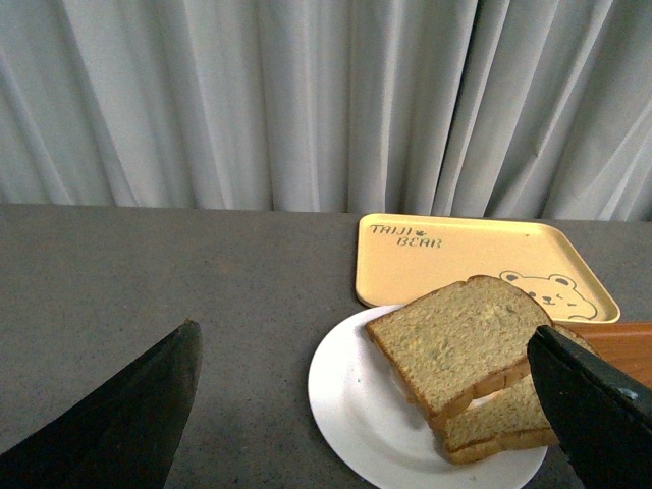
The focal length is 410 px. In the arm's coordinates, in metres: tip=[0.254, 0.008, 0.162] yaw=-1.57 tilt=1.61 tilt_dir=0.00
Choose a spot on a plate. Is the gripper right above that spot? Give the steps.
Plate: pixel (377, 432)
Where the gripper would land: below the picture
Gap right in the picture ≈ 0.043 m
Gap up in the picture ≈ 0.150 m
Picture right, in the arm's axes = (cos(yaw), sin(yaw)) = (cos(-1.57), sin(-1.57)) = (0.001, -1.000)
Picture up, in the arm's axes = (-sin(yaw), cos(yaw)) = (1.000, 0.001)
Move = gap right × picture right + gap up × picture up = 0.043 × (0.001, -1.000) + 0.150 × (1.000, 0.001) = (0.150, -0.043) m
Target = tip + move = (0.254, 0.008) + (0.150, -0.043) = (0.404, -0.035) m
Length of the move = √(0.150² + (-0.043)²) = 0.156 m
Lined up (within 0.02 m)? 0.156 ≥ 0.02, so no
